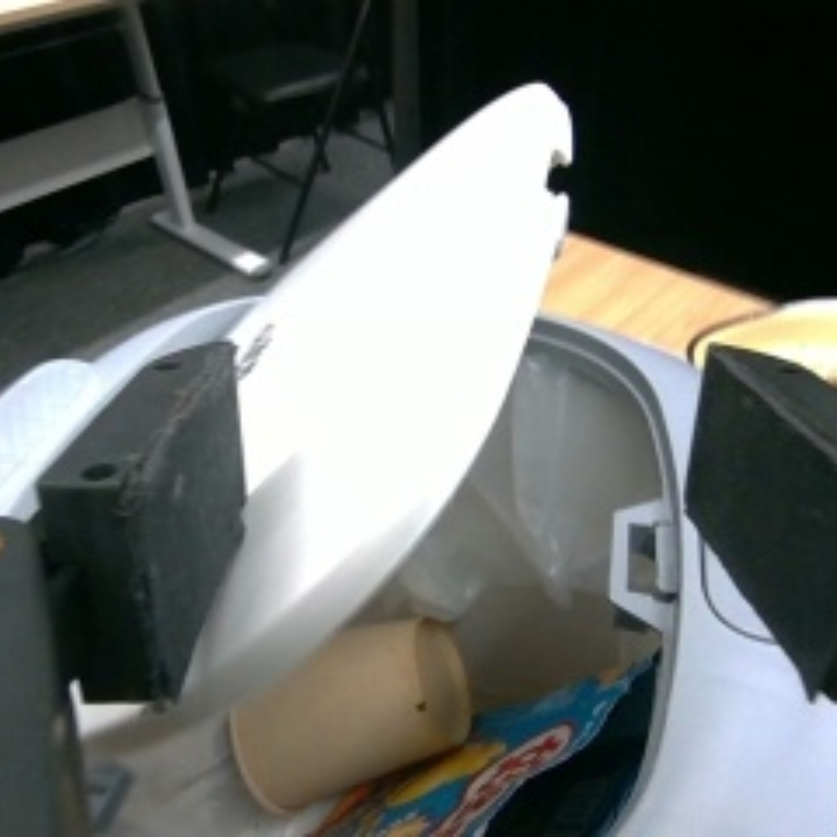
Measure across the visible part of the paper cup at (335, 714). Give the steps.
Real span ≈ 9.7 cm
Edge pixels: (237, 755), (463, 663)
Apparent span = √((463 − 237)² + (755 − 663)²) = 244 px
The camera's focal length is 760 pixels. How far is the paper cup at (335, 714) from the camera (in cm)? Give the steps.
Distance = focal length × real span / apparent span = 760 × 9.7 / 244 = 30.2 cm
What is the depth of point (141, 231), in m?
2.275
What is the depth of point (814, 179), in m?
0.810
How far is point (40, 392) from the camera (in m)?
0.209
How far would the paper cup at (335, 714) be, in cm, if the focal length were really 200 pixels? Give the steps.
Distance = focal length × real span / apparent span = 200 × 9.7 / 244 = 8.0 cm
